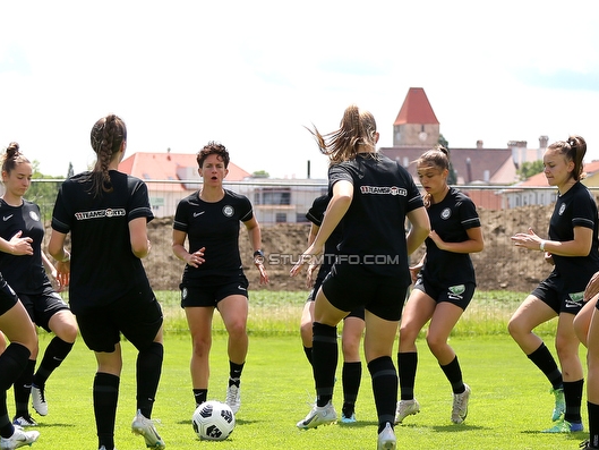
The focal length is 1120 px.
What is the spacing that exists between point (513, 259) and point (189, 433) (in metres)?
18.1

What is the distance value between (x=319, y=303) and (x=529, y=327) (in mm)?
2021

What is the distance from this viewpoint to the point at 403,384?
8.81 meters

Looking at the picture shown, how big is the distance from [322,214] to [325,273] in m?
0.50

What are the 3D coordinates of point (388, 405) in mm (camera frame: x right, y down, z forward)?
(529, 1064, 6568)

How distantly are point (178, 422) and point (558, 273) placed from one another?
3.21m

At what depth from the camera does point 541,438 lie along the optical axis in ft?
25.3

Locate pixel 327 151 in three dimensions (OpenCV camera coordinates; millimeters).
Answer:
(176, -456, 6953)

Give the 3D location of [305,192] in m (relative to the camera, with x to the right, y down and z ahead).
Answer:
(0.13, -0.75, 25.78)

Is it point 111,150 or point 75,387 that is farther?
point 75,387

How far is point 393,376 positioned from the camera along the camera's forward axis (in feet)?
21.9

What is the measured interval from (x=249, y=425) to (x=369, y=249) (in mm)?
2496

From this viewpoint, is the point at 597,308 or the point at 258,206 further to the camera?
the point at 258,206

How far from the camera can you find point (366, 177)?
6.66 metres

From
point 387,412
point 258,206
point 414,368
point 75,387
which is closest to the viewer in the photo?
point 387,412

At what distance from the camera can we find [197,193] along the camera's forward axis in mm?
9805

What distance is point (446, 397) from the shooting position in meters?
10.8

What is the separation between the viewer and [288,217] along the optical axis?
26.4 metres

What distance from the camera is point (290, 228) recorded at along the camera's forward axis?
91.7 ft

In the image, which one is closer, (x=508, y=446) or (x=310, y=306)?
(x=508, y=446)

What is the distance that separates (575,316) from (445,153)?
1.85 metres

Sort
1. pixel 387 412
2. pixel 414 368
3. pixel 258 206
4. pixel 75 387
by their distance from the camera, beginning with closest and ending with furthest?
pixel 387 412 < pixel 414 368 < pixel 75 387 < pixel 258 206

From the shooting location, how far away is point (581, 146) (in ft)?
26.9
